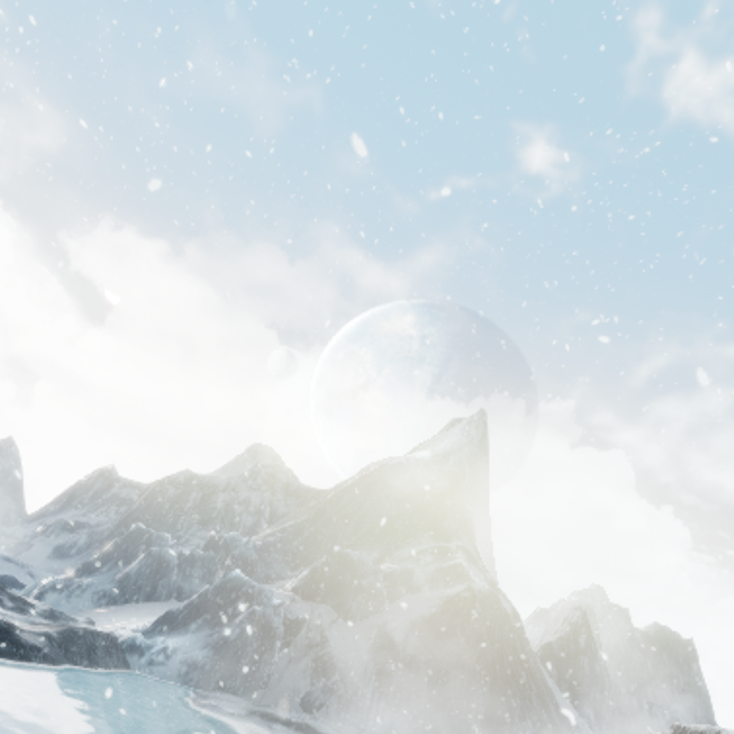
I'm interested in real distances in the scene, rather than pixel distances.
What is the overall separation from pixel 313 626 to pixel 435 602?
8.96 metres

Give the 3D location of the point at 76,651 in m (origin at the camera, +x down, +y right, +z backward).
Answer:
(11.26, -11.24, -22.48)

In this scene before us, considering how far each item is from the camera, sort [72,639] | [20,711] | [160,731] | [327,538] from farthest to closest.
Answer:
[327,538]
[72,639]
[160,731]
[20,711]

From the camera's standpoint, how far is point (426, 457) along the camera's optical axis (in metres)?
66.9

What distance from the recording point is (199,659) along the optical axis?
2829 cm

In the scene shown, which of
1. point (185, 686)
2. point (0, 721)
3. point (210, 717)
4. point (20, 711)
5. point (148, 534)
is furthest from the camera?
point (148, 534)

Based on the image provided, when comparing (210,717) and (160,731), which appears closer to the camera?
(160,731)

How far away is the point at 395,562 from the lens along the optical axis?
46.4 metres

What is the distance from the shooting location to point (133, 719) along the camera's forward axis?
17.5 metres

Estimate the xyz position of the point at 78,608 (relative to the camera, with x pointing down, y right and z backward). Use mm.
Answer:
(15679, -18190, -37054)

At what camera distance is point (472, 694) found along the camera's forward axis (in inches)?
1279

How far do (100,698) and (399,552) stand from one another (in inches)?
1246

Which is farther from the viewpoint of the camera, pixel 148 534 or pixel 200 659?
pixel 148 534

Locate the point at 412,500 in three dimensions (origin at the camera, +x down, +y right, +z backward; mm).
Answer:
(13907, 4477, -59634)

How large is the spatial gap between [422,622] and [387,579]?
4.94 meters

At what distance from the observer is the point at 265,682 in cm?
2952

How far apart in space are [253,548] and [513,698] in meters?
25.8

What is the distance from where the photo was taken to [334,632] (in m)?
34.9

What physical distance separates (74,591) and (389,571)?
68.4ft

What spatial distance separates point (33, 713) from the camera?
47.1ft

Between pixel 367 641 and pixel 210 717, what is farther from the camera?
pixel 367 641

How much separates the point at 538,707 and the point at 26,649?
28197 millimetres

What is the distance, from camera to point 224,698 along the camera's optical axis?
2529 centimetres
